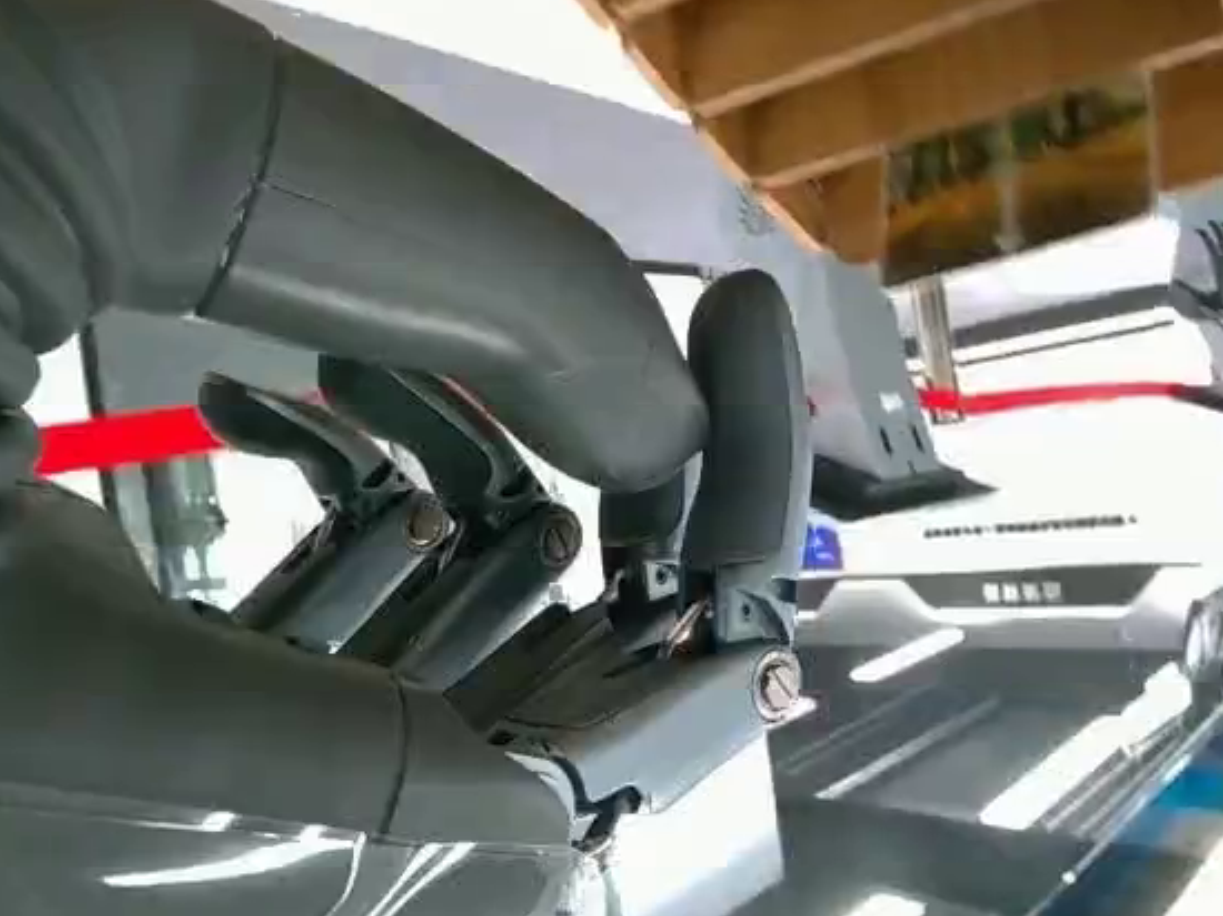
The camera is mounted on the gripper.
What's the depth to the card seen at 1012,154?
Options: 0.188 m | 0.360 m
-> 0.188 m
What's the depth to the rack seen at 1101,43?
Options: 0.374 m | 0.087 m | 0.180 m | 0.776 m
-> 0.180 m
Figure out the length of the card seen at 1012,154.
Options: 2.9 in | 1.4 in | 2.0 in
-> 2.0 in
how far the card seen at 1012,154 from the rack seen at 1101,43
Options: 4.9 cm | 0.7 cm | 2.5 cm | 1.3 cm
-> 2.5 cm
